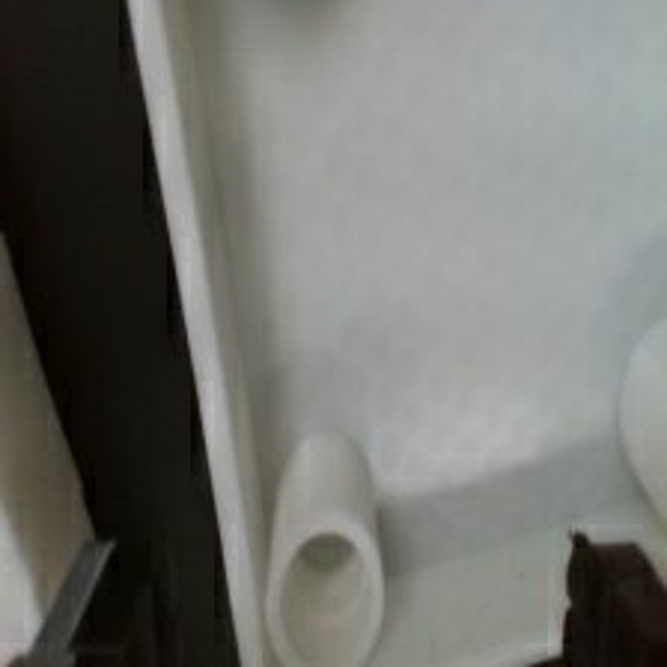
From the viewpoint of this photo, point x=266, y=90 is 12.9 cm away.
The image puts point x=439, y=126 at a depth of 13.4 cm.
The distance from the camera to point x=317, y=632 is 14.0 cm.
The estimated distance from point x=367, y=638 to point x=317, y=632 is 1.6 cm.
